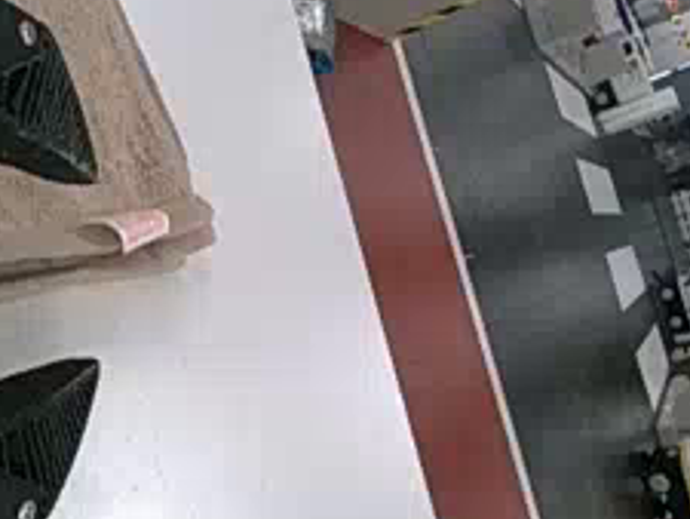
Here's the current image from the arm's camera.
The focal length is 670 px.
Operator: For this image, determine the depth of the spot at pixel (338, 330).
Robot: Approx. 415 millimetres
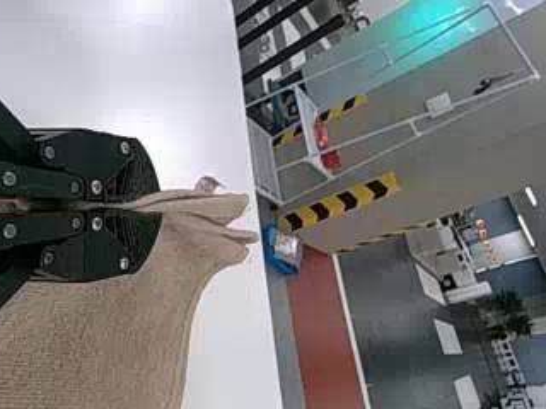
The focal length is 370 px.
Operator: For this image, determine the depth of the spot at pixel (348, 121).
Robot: Approx. 2352 millimetres
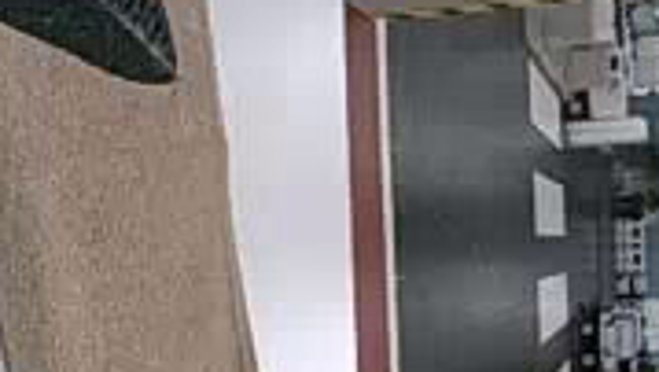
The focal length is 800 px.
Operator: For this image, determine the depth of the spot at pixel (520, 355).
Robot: Approx. 5565 millimetres
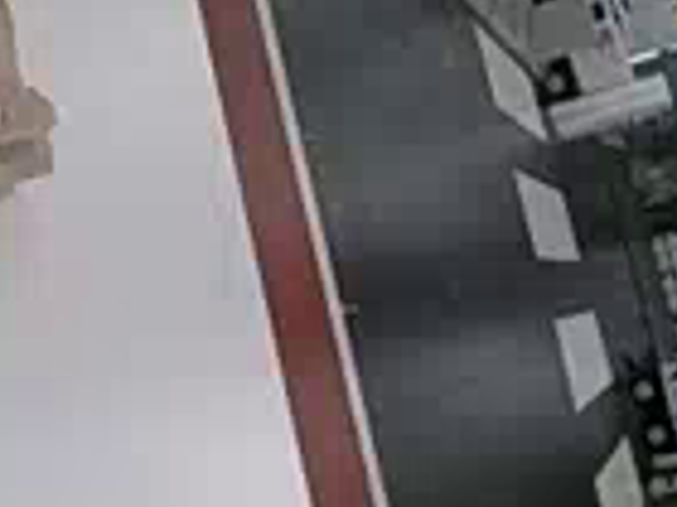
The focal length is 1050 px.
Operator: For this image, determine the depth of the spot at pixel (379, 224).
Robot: Approx. 3704 millimetres
